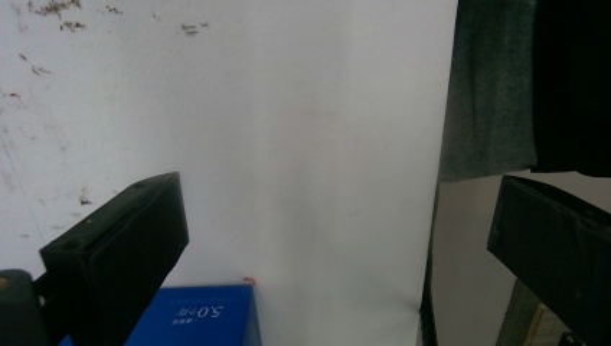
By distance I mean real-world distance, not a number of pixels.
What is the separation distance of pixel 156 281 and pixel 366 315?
0.774 ft

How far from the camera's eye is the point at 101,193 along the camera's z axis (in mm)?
223

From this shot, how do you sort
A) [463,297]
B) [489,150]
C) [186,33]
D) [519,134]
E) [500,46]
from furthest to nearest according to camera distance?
[463,297] > [489,150] > [519,134] > [500,46] > [186,33]

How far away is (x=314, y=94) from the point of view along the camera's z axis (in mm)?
204

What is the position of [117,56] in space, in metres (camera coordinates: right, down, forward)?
(-0.116, -0.072, 0.191)

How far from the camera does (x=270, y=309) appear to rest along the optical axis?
0.266m

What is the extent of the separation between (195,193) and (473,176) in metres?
0.368

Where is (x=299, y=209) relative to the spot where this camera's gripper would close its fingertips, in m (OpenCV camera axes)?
(-0.015, 0.020, 0.120)

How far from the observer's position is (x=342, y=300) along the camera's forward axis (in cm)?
26.6

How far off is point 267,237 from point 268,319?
0.083 metres

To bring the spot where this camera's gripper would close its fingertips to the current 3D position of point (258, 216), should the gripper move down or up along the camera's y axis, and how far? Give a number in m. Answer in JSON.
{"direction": "down", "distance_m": 0.025}

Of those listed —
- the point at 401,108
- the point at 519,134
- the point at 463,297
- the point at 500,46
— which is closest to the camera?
the point at 401,108

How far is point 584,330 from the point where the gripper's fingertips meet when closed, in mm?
73

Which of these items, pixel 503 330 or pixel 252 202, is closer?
pixel 252 202

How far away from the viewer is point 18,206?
0.224 metres

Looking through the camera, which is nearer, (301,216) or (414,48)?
(414,48)

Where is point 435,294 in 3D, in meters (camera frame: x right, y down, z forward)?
(0.460, 0.430, 1.103)

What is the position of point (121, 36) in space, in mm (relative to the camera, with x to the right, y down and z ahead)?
(-111, -82, 187)

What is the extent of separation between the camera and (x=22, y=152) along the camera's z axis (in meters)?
0.210

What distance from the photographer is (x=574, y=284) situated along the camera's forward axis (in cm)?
6.7

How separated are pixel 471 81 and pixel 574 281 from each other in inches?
13.03

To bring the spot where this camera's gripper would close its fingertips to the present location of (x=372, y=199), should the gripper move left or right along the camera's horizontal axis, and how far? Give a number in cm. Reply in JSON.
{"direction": "right", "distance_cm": 4.0}

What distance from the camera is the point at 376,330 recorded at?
0.918 ft

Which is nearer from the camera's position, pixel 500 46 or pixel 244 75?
pixel 244 75

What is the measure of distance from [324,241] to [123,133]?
6.40 inches

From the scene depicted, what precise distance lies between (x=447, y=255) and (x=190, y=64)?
1068 millimetres

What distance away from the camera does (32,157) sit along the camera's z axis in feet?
0.693
